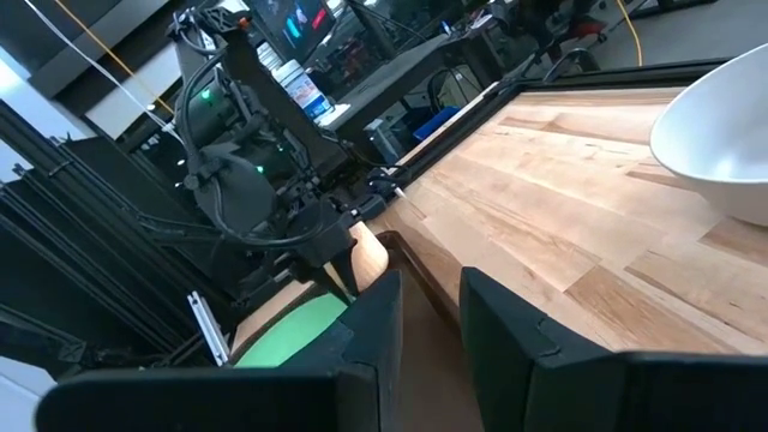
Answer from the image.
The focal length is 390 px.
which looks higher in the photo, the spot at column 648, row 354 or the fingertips the fingertips
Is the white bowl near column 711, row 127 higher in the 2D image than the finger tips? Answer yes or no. yes
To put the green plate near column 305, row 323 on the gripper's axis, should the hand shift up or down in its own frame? down
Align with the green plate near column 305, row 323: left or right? left
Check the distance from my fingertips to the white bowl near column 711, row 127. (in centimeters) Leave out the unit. 33.4
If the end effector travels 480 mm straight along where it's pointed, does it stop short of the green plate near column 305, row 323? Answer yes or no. no
